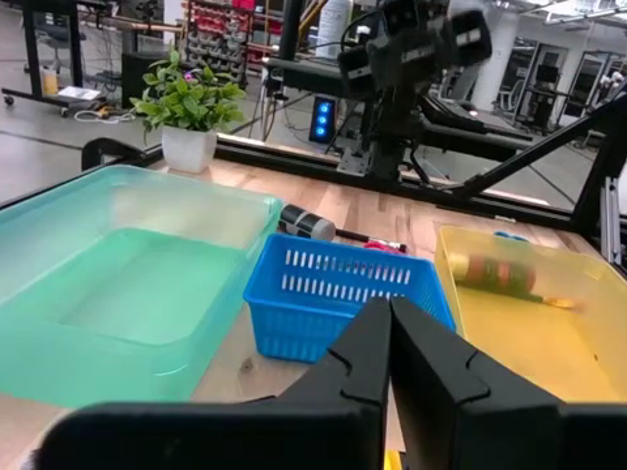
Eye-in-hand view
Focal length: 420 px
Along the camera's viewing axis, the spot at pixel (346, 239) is 0.541 metres out.
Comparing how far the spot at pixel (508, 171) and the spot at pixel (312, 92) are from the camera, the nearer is the spot at pixel (508, 171).
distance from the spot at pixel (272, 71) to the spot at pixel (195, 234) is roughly 0.867 metres
